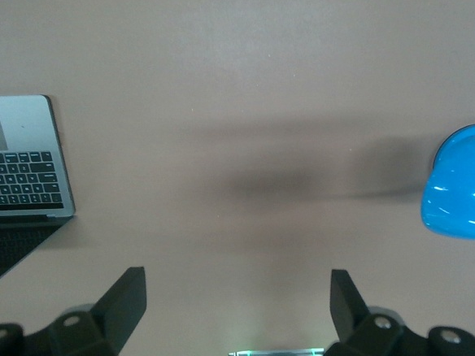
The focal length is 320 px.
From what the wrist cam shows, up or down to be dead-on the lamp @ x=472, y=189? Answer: up
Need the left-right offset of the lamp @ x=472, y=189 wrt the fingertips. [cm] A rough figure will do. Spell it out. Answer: right: twenty-one centimetres
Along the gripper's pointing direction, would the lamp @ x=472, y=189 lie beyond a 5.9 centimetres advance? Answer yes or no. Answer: yes
